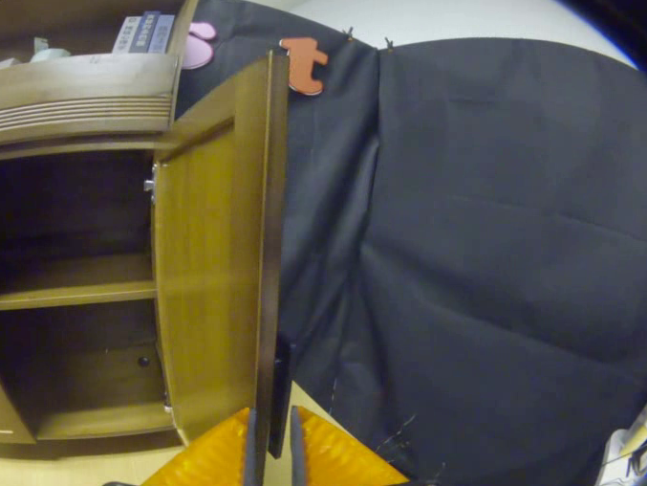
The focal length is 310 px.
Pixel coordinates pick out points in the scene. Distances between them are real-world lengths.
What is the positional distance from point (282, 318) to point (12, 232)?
83.2cm

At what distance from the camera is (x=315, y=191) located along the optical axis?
943 millimetres

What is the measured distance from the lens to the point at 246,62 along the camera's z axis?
0.823 metres

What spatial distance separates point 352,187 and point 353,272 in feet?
1.060

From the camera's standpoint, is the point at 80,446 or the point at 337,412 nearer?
the point at 80,446

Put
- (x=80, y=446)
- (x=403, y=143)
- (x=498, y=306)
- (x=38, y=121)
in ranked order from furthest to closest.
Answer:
1. (x=403, y=143)
2. (x=498, y=306)
3. (x=80, y=446)
4. (x=38, y=121)

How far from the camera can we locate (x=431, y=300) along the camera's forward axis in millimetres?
841

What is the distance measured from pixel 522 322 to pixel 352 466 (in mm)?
752

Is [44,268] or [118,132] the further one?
[44,268]

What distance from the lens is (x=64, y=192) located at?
0.510 meters

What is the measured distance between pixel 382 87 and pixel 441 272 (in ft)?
2.432

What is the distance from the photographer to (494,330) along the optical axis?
27.09 inches

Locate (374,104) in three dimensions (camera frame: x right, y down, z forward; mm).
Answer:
(200, -561, 994)

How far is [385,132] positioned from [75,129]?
91.3 cm

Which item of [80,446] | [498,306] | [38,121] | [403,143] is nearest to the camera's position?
[38,121]

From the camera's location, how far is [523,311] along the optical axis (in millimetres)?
636

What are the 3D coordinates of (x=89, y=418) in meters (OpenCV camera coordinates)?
(-0.395, 0.336, 0.329)

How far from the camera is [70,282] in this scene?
0.332 metres

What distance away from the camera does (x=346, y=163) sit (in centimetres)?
97.1

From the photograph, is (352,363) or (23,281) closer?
(23,281)

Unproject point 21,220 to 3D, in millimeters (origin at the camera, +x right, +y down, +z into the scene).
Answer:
(-673, -96, 446)

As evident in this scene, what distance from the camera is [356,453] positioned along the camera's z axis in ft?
0.285

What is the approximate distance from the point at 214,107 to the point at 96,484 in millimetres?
608
